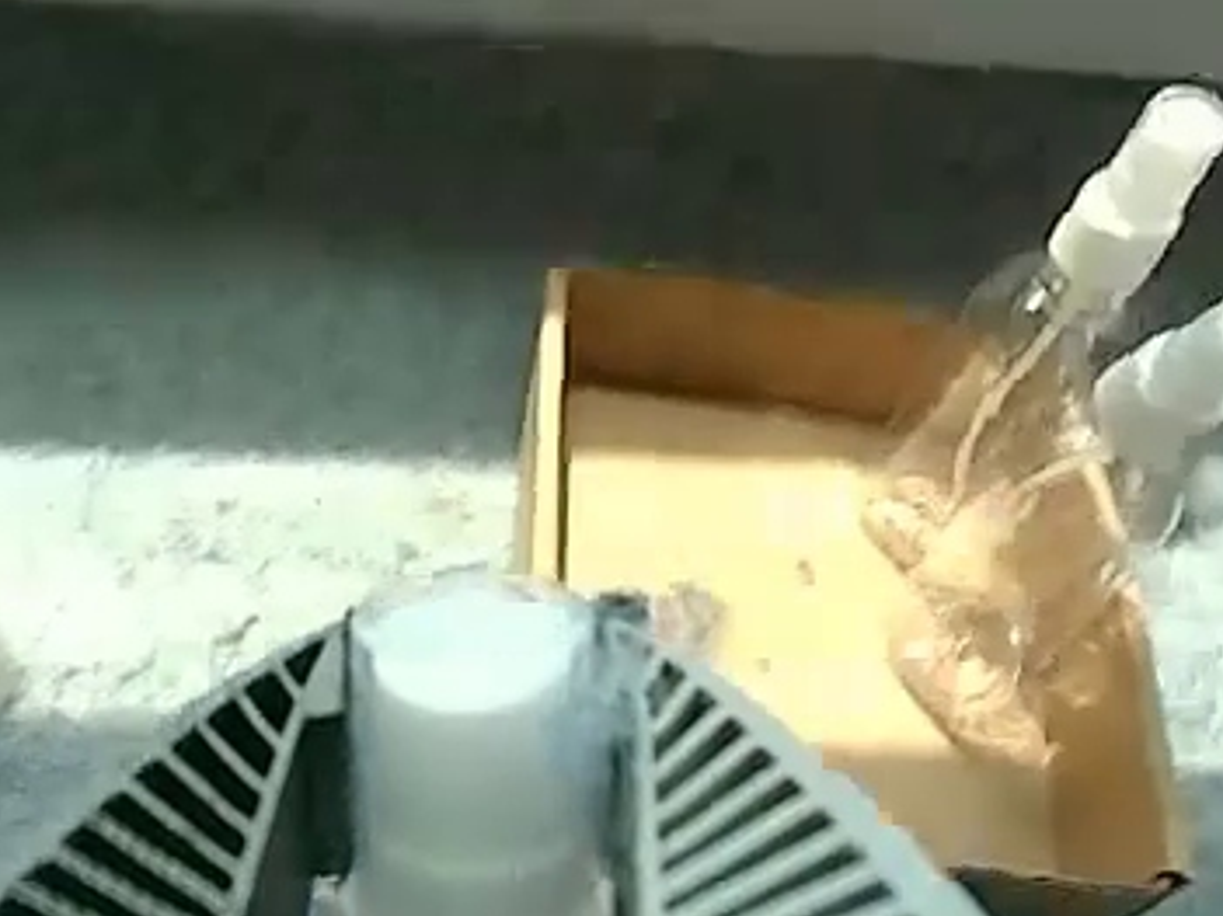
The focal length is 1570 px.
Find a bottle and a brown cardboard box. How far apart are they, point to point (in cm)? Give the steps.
Bottle: pixel (1165, 398), depth ≈ 32.3 cm
Brown cardboard box: pixel (705, 416), depth ≈ 45.8 cm
Offset in the image plane ≈ 7.0 cm
Depth offset = 45.8 - 32.3 = 13.5 cm
Straight-line distance = √(offset in the image plane² + depth offset²) = √(7.0² + 13.5²) = 15.2 cm
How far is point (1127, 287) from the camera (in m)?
0.366
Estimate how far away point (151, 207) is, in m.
0.476
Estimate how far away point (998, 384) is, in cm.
40.4
